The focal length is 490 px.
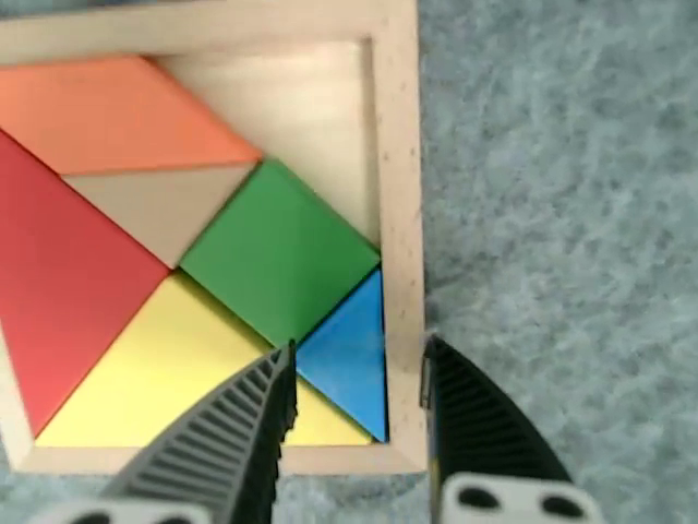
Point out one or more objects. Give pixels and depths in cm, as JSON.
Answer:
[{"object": "wooden tray", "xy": [398, 164], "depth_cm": 11.1}, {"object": "blue triangle", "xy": [360, 382], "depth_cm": 13.0}]

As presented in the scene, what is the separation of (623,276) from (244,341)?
3.87 inches

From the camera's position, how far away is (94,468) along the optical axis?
145mm

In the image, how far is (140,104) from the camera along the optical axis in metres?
0.109

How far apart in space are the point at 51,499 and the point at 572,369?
0.571 ft

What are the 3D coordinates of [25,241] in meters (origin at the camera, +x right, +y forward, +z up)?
(-0.079, 0.122, 0.005)

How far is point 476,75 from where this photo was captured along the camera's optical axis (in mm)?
111

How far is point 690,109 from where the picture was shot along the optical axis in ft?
0.362

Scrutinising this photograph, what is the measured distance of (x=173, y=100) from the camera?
108 millimetres

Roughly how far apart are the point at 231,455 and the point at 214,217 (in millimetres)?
56

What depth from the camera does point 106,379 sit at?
13.5cm

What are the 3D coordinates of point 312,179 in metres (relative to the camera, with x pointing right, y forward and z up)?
(-0.008, 0.118, 0.020)

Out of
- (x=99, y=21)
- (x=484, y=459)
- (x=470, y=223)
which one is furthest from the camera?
(x=470, y=223)

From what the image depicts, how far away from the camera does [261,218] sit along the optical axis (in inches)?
4.56

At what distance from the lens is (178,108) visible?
0.358 feet

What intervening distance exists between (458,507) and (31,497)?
0.166 m

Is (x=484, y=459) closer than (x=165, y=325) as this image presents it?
Yes

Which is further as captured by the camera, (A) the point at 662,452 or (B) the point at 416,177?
(A) the point at 662,452
